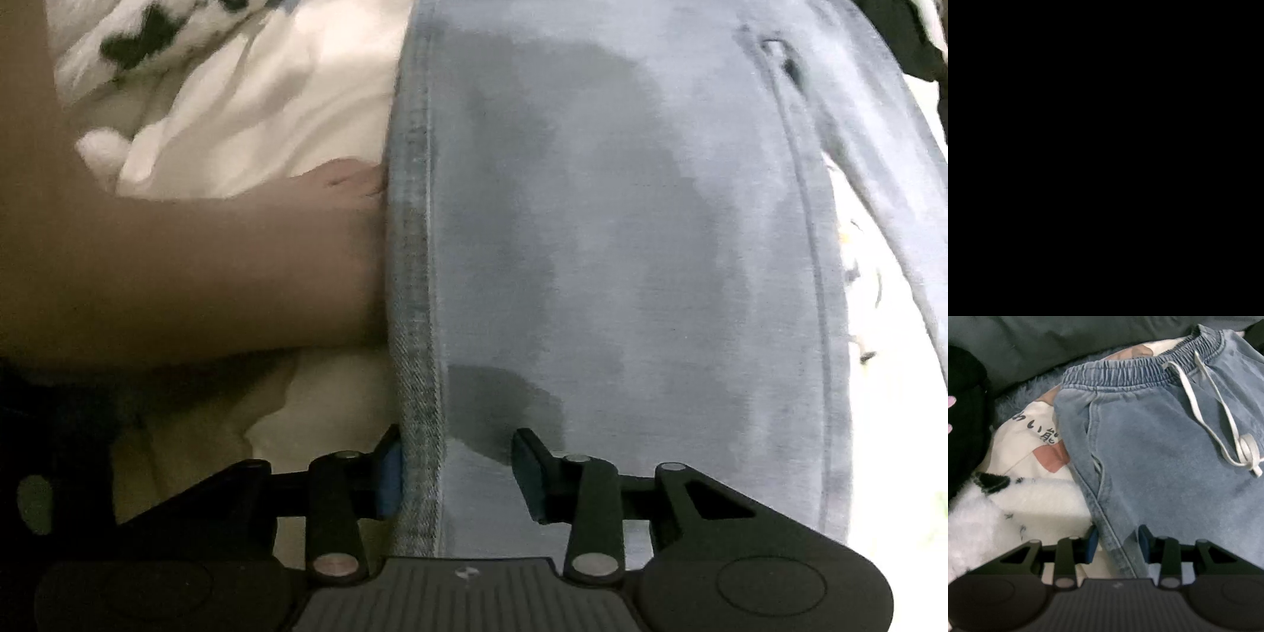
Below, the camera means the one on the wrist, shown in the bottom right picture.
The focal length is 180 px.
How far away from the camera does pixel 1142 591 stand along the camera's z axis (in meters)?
0.05

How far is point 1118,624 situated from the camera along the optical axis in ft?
0.12

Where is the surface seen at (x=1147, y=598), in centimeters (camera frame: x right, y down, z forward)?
(1.2, 4.0, 4.7)

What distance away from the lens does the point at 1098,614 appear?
0.135 feet

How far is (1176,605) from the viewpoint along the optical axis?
0.04 meters

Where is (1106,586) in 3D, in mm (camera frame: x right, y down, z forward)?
(0, 39, 55)

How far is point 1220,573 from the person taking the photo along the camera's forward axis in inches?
2.08

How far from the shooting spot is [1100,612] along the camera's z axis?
42 millimetres

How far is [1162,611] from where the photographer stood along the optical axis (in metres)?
0.04

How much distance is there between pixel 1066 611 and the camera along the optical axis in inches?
1.64

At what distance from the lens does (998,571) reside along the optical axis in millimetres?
58
